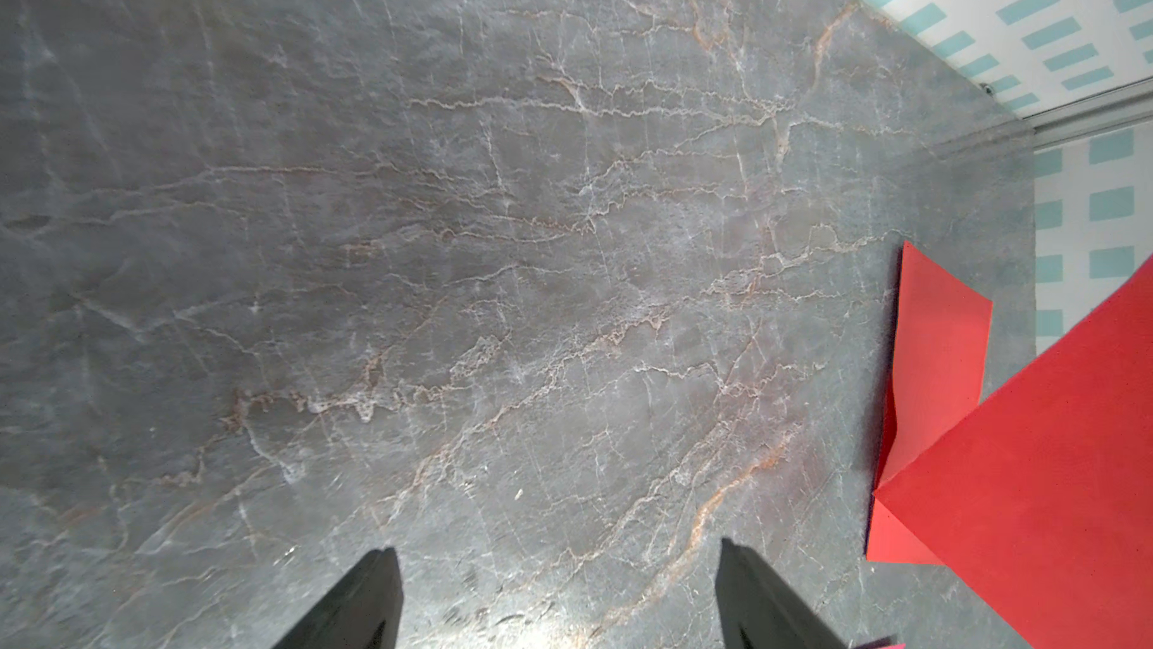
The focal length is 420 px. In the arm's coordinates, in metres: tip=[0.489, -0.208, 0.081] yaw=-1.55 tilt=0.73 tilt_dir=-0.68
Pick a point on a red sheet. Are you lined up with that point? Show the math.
Red sheet: at (1024, 497)
Spot straight below the gripper: (462, 501)
Gap right in the picture ≈ 0.278 m
Gap up in the picture ≈ -0.021 m
Picture right, in the arm's axes = (cos(yaw), sin(yaw)) = (cos(-1.55), sin(-1.55)) = (0.021, -1.000)
Picture up, in the arm's axes = (-sin(yaw), cos(yaw)) = (1.000, 0.021)
Move = gap right * picture right + gap up * picture up = 0.278 * (0.021, -1.000) + (-0.021) * (1.000, 0.021) = (-0.015, -0.278) m
Target = tip + move = (0.489, -0.208) + (-0.015, -0.278) = (0.474, -0.486) m
Distance to move = sqrt((-0.015)^2 + (-0.278)^2) = 0.278 m
Lined up (within 0.02 m)? 0.278 >= 0.02, so no
